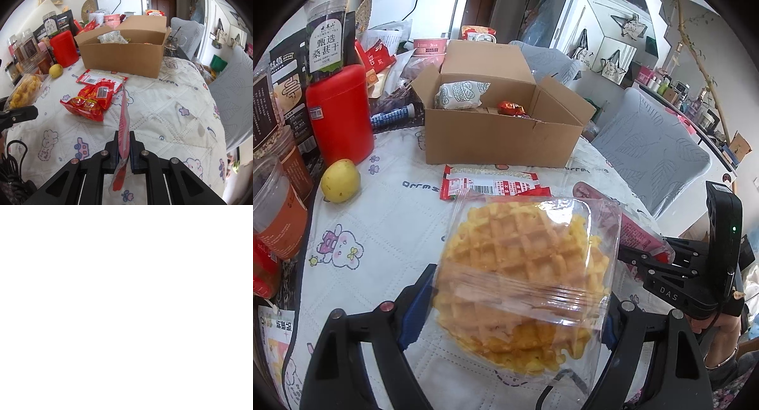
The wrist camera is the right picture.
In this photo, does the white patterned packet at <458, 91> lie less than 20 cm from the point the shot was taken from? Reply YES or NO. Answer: NO.
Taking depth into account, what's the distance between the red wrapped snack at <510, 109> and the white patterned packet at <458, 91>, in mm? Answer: Roughly 153 mm.
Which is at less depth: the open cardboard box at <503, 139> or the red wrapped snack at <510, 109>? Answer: The open cardboard box.
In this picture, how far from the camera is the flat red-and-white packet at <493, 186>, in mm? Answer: Roughly 251 mm.
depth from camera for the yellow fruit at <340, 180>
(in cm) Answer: Roughly 16.6 cm.
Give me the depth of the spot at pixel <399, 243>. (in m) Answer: Roughly 0.182 m.
